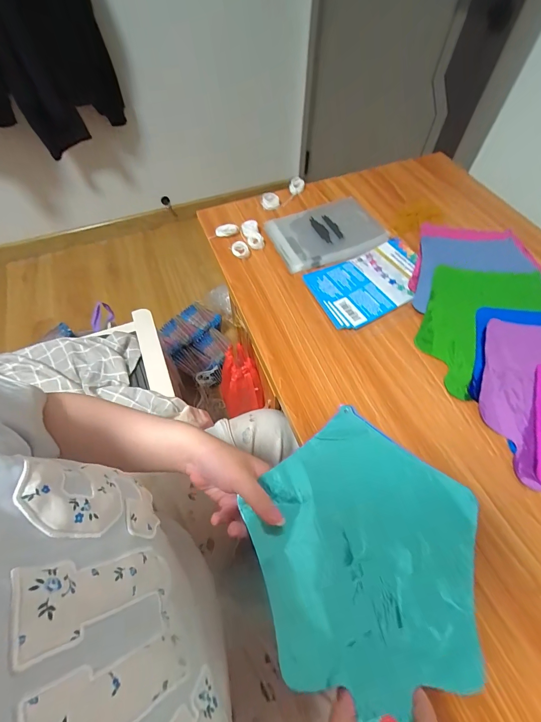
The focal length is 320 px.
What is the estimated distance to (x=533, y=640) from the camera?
288 mm

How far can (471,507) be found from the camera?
33.7cm

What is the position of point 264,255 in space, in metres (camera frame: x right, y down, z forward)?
(-0.011, -0.180, 0.549)

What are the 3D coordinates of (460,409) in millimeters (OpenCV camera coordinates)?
(236, 60, 399)

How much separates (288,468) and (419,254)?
1.351ft

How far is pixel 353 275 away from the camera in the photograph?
0.52m

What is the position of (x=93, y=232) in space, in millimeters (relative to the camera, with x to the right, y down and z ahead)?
(-901, -655, 1635)

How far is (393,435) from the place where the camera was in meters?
0.39

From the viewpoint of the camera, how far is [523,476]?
13.93 inches

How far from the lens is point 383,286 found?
505mm

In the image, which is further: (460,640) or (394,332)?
(394,332)

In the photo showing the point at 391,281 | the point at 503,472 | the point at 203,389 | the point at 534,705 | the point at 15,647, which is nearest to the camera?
the point at 15,647

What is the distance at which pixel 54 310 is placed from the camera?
175.0cm

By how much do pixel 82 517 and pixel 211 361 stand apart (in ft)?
3.23

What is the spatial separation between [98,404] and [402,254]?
512mm

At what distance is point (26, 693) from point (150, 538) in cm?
12.0

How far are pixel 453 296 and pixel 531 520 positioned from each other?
0.30 meters

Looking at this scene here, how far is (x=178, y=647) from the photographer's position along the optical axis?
230 mm

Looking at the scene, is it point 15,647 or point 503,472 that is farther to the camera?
point 503,472

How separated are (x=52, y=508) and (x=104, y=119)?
1.55 meters

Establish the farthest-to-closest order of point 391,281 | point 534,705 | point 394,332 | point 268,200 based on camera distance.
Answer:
point 268,200 → point 391,281 → point 394,332 → point 534,705

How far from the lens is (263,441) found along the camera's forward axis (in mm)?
579

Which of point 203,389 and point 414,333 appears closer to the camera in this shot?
point 414,333
